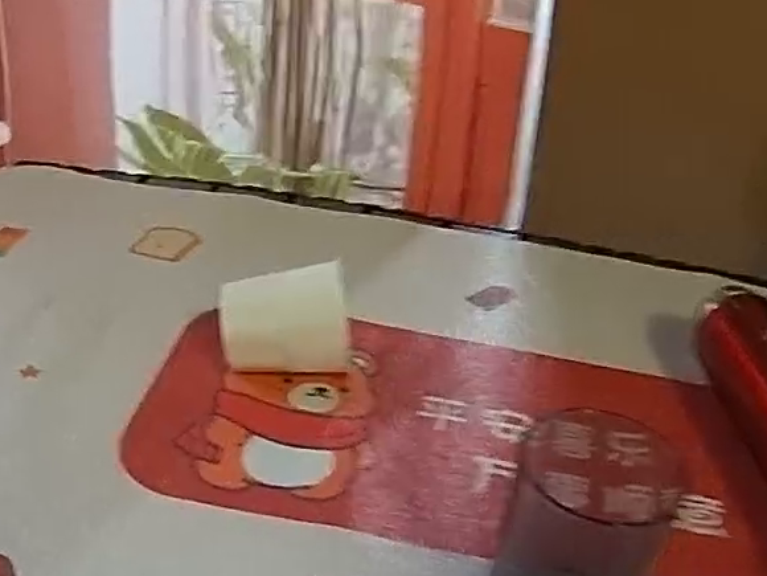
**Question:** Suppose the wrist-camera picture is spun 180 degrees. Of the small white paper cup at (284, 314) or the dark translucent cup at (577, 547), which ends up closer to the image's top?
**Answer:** the dark translucent cup

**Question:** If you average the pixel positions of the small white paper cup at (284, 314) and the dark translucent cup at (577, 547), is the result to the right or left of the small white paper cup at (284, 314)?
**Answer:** right

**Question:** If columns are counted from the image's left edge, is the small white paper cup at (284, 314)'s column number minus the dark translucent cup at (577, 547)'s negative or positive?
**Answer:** negative

